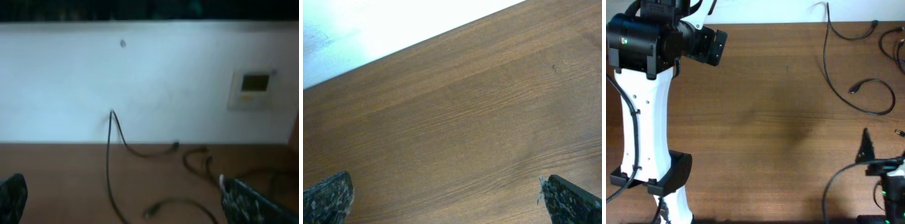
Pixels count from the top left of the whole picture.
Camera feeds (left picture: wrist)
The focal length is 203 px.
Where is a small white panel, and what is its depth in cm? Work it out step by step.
Position in the image: (252, 87)
Edges: (230, 89), (271, 89)
Size in the image = 271 − 230 = 41 px
True size ≈ 12.9 cm
Distance from the camera = focal length × true size / size in the image = 203 × 12.9 / 41 = 63.9 cm
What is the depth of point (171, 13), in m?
0.575
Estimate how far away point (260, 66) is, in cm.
61.6
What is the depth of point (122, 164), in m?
0.602
